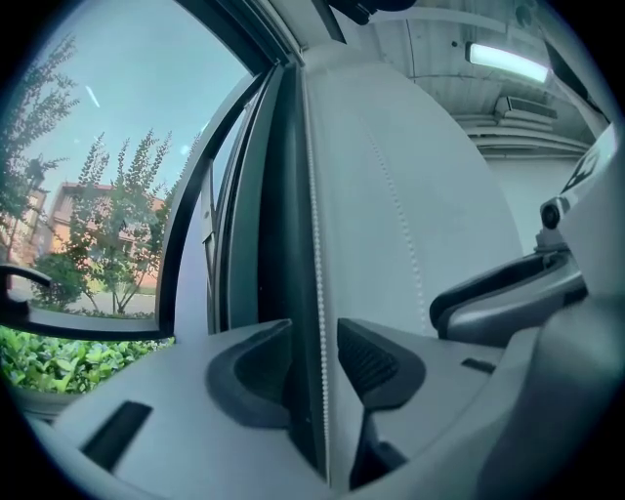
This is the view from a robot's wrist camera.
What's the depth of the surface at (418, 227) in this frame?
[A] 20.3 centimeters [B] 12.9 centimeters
B
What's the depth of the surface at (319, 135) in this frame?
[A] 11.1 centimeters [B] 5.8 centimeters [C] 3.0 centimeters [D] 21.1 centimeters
D
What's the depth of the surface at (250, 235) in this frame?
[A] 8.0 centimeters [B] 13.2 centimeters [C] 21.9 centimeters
B
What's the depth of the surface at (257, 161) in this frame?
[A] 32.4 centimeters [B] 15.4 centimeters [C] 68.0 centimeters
B
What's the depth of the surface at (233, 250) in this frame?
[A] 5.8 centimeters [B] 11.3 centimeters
B
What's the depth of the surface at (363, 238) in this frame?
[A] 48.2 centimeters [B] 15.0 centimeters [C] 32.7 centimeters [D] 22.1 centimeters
B
